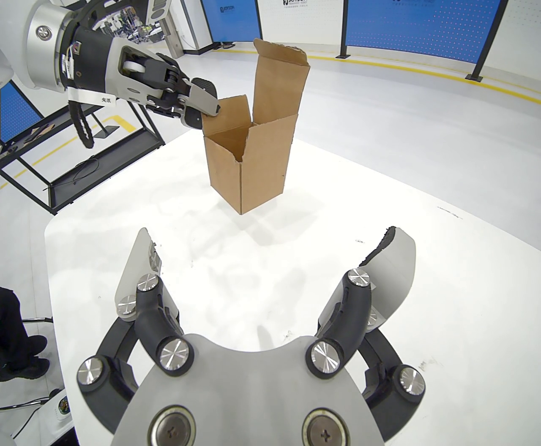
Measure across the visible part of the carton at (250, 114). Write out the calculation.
True size: about 20.7 cm
Endpoints: (232, 206), (266, 41)
Size in the image = sqrt((266 - 232)^2 + (206 - 41)^2) = 168 px
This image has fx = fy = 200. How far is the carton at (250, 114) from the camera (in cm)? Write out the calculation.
Distance from the camera = focal length * true size / size in the image = 200 * 20.7 / 168 = 24.6 cm
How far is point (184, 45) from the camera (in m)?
3.68
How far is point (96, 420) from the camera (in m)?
0.23
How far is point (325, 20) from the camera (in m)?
2.33
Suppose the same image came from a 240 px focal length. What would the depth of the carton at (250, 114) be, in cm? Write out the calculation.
Distance from the camera = focal length * true size / size in the image = 240 * 20.7 / 168 = 29.6 cm
